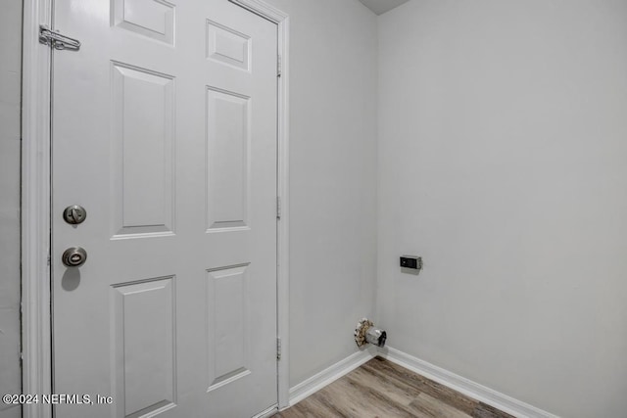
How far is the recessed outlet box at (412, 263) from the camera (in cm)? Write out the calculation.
Opposite edges: (399, 261), (422, 263)
Actual size ≈ 15.9 cm
Size in pixels = sqrt((422 - 399)^2 + (263 - 261)^2) = 23 px
Focal length ≈ 300 px
Distance = focal length * actual size / size in pixels = 300 * 15.9 / 23 = 207.4 cm
